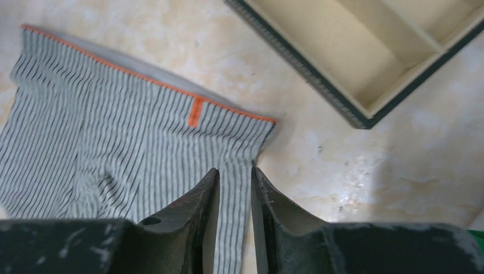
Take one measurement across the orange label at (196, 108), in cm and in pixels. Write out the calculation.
Physical size ≈ 2.9 cm
Opposite edges: (192, 126), (199, 98)
Size in the image = √((199 - 192)² + (126 - 98)²) = 29 px
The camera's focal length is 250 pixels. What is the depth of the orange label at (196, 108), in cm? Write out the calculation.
Depth = focal length · physical size / size in the image = 250 · 2.9 / 29 = 25.0 cm
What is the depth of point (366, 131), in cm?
21.2
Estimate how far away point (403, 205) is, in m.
0.208
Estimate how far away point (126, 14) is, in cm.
26.4
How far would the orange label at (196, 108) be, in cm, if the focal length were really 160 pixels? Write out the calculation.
Depth = focal length · physical size / size in the image = 160 · 2.9 / 29 = 16.0 cm
